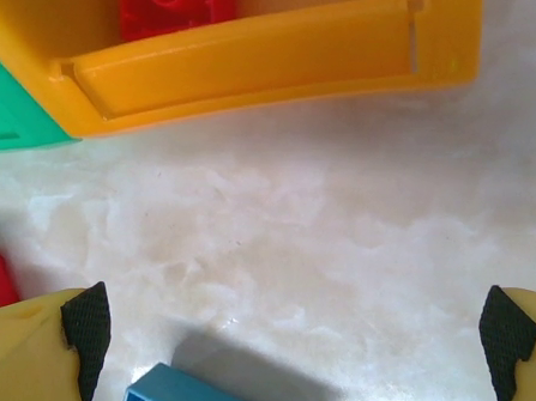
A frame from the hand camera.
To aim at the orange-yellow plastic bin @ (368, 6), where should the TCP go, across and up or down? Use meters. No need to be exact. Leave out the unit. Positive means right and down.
(0.02, -0.05)
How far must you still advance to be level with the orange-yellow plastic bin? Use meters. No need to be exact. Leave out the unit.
0.04
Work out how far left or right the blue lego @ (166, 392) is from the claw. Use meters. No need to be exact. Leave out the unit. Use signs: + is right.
-0.04
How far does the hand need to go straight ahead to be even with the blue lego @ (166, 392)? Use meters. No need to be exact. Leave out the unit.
0.03
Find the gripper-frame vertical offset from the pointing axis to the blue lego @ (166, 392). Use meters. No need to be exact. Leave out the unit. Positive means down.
0.07
